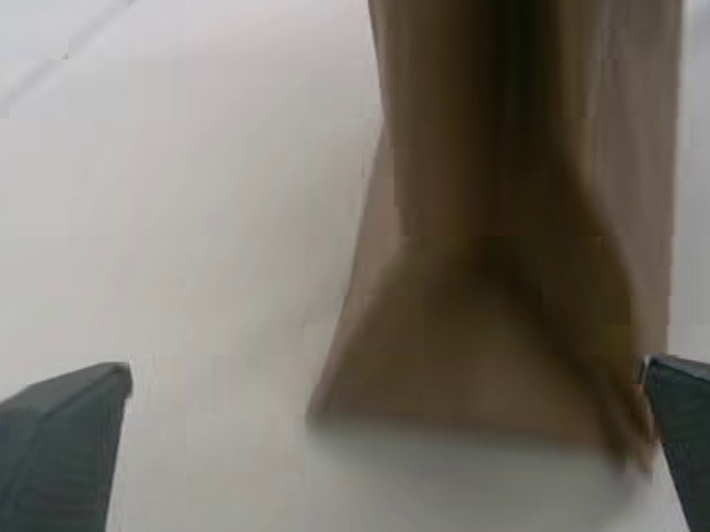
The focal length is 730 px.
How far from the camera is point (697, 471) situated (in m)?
0.088

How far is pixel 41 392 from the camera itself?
81mm

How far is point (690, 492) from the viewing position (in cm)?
9.0

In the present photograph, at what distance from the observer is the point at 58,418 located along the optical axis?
2.85 inches

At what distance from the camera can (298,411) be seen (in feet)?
0.554

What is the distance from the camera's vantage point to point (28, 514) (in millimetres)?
62

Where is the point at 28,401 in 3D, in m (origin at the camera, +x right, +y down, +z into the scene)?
(-0.036, 0.015, 0.076)

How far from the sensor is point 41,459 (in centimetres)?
6.6

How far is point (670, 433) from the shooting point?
0.094 metres

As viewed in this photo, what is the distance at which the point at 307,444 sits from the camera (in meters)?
0.162
